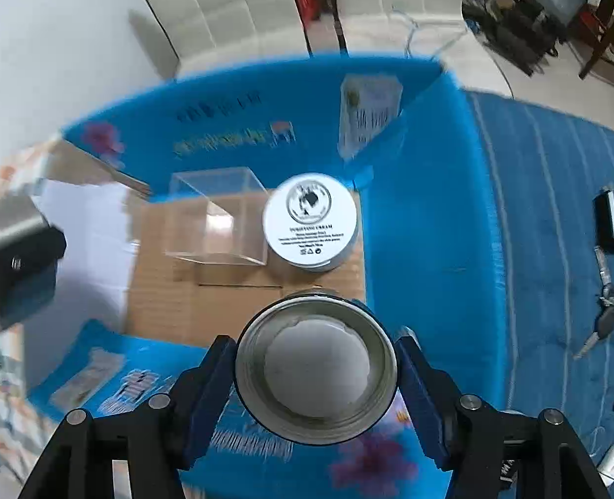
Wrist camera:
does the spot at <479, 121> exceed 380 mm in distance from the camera no
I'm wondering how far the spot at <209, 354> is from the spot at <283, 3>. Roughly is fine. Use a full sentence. Between the spot at <283, 3> and the spot at <209, 354>, the distance is 913 mm.
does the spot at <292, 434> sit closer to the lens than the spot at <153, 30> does yes
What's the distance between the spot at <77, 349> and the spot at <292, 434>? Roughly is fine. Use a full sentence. The 3D distance between the spot at <77, 349> and the spot at <292, 434> comes to 241 mm.
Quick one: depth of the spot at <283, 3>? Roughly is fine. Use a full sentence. The spot at <283, 3> sits 645 mm from the camera.
